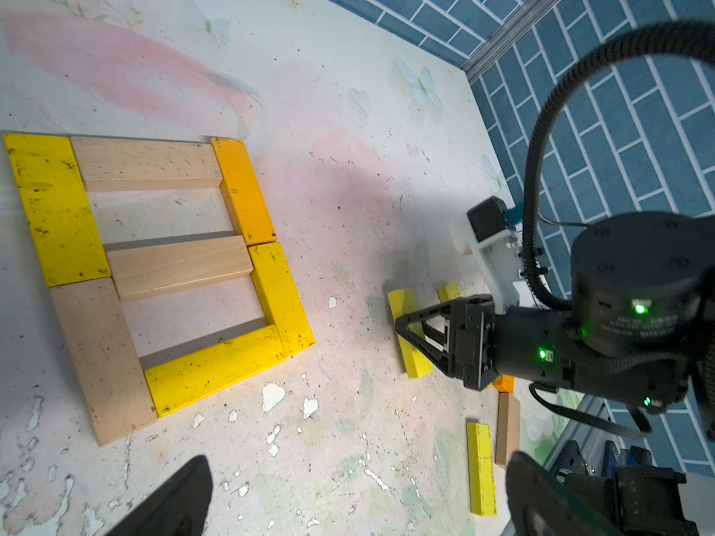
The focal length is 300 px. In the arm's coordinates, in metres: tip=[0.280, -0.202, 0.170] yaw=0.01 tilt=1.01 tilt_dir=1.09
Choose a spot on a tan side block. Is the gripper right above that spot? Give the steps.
Tan side block: pixel (98, 343)
Going straight down, the gripper lands at: (223, 435)
Gap right in the picture ~ -0.082 m
Gap up in the picture ~ 0.049 m
Picture right, in the arm's axes = (cos(yaw), sin(yaw)) = (cos(0.01), sin(0.01)) = (1.000, 0.010)
Picture up, in the arm's axes = (-sin(yaw), cos(yaw)) = (-0.010, 1.000)
Move = gap right * picture right + gap up * picture up = -0.082 * (1.000, 0.010) + 0.049 * (-0.010, 1.000) = (-0.082, 0.048) m
Goal = tip + move = (0.280, -0.202) + (-0.082, 0.048) = (0.198, -0.154) m
Length of the move = sqrt((-0.082)**2 + 0.048**2) = 0.095 m
Lined up (within 0.02 m)? 0.095 >= 0.02, so no
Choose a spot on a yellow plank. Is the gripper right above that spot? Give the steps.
Yellow plank: pixel (62, 226)
Going straight down, the gripper lands at: (223, 435)
Gap right in the picture ~ -0.113 m
Gap up in the picture ~ 0.111 m
Picture right, in the arm's axes = (cos(yaw), sin(yaw)) = (cos(0.01), sin(0.01)) = (1.000, 0.010)
Picture up, in the arm's axes = (-sin(yaw), cos(yaw)) = (-0.010, 1.000)
Move = gap right * picture right + gap up * picture up = -0.113 * (1.000, 0.010) + 0.111 * (-0.010, 1.000) = (-0.114, 0.110) m
Goal = tip + move = (0.280, -0.202) + (-0.114, 0.110) = (0.166, -0.092) m
Length of the move = sqrt((-0.114)**2 + 0.110**2) = 0.158 m
Lined up (within 0.02 m)? 0.158 >= 0.02, so no
